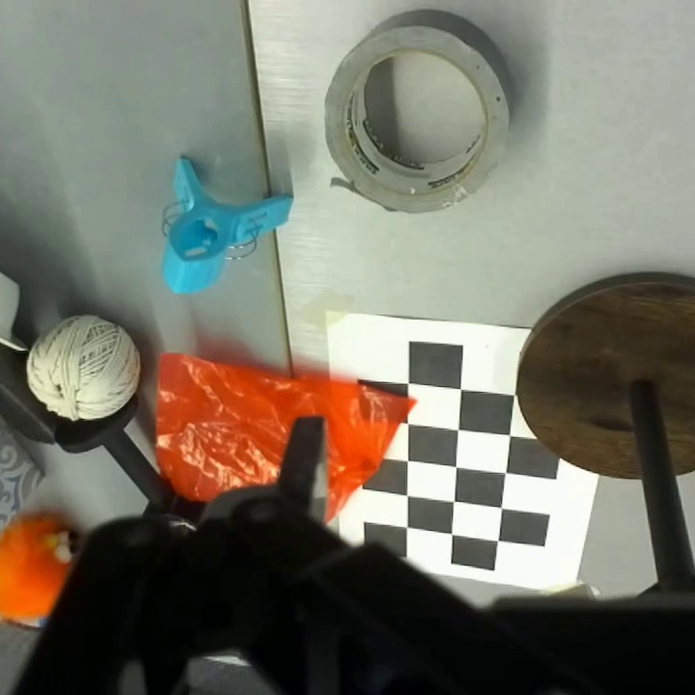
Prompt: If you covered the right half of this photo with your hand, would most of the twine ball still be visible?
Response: Yes.

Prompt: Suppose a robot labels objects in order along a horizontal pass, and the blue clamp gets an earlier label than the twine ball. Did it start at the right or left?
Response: Right.

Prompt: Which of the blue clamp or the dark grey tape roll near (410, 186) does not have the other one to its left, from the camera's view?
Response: The blue clamp.

